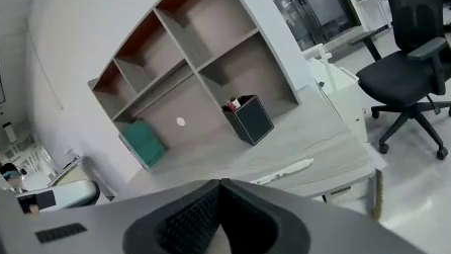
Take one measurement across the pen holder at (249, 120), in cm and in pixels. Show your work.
Real size: about 13.6 cm
Edges: (236, 98), (262, 138)
Size in the image = sqrt((262 - 236)^2 + (138 - 98)^2) = 48 px
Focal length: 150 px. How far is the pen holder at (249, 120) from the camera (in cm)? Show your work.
Depth = focal length * real size / size in the image = 150 * 13.6 / 48 = 42.5 cm
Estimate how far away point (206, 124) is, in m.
0.745
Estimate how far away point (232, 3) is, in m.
0.504
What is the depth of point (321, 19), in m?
2.554
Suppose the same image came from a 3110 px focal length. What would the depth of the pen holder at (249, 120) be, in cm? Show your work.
Depth = focal length * real size / size in the image = 3110 * 13.6 / 48 = 881.2 cm
